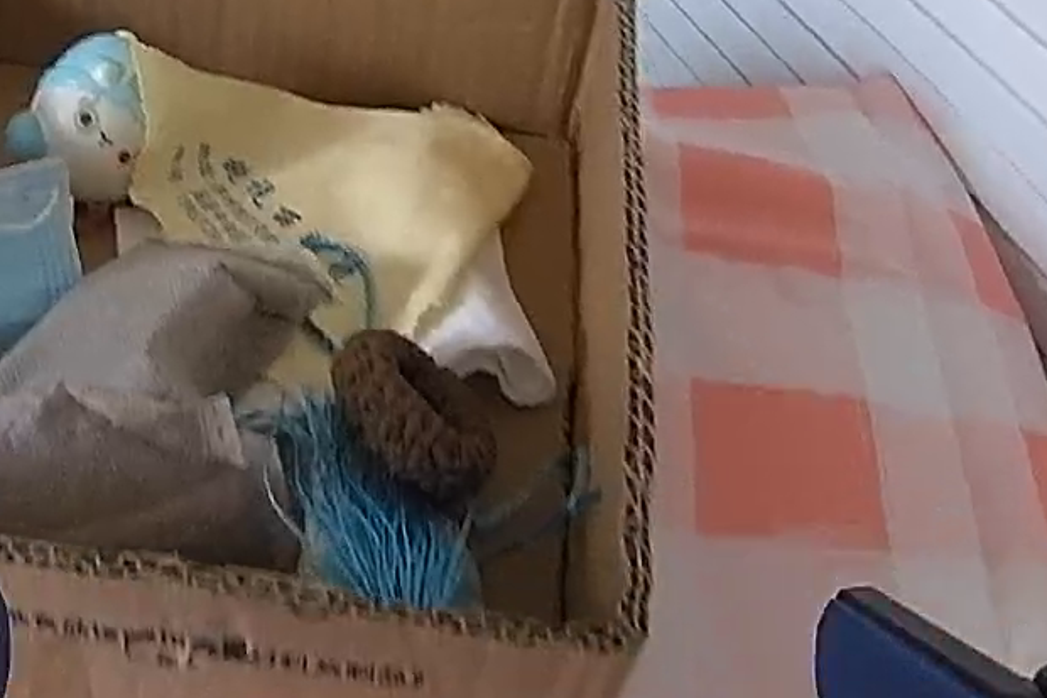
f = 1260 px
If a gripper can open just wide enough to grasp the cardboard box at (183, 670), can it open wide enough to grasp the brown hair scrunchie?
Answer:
Yes
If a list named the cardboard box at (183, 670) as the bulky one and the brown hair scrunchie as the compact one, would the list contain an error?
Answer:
No
